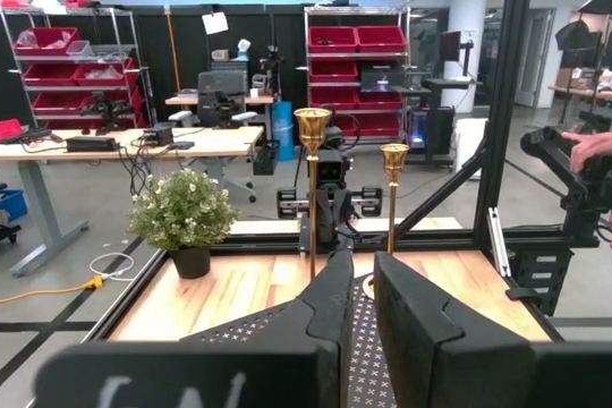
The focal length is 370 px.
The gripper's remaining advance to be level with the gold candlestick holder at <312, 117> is 24 cm.
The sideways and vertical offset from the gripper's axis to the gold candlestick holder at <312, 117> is 3 cm to the left and 2 cm up.
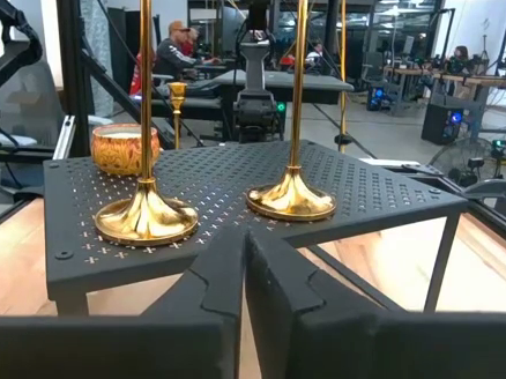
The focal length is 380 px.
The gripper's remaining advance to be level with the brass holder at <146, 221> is 11 cm.
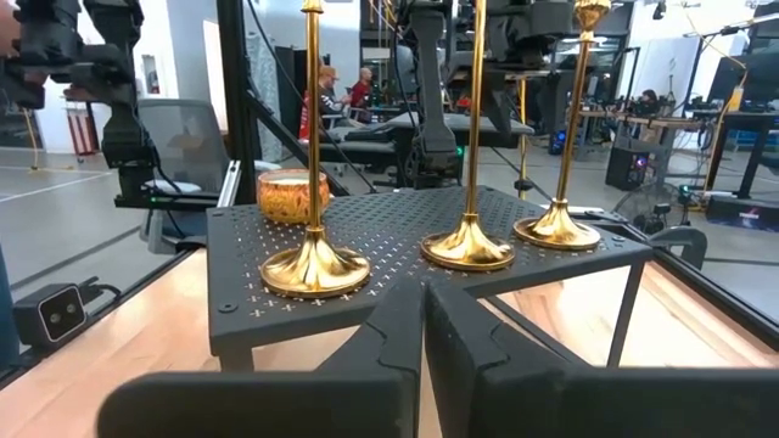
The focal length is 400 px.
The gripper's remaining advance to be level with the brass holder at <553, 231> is 19 cm.
